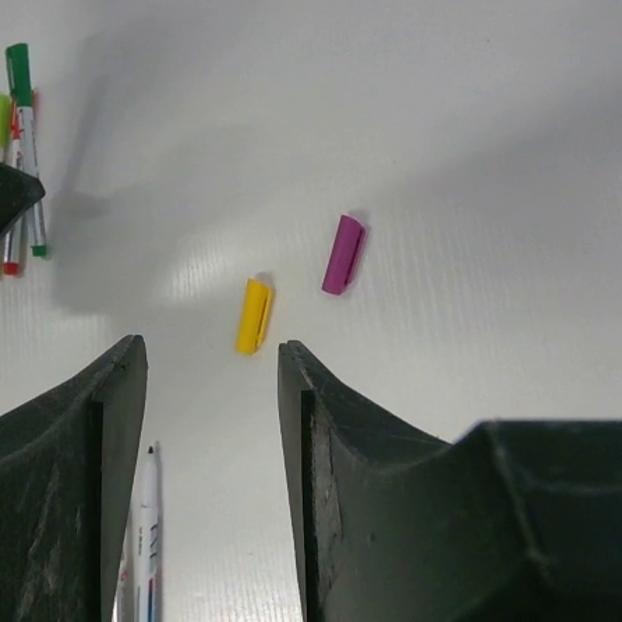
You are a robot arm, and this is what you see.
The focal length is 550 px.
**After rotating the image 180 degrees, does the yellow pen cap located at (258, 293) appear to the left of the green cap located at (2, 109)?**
yes

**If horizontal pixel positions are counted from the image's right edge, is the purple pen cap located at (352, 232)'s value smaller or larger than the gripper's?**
smaller

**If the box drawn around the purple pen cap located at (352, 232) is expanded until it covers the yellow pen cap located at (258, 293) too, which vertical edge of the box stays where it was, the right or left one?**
right

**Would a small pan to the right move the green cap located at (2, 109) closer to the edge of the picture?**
yes

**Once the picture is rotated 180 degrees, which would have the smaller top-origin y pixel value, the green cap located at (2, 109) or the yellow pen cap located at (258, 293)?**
the yellow pen cap

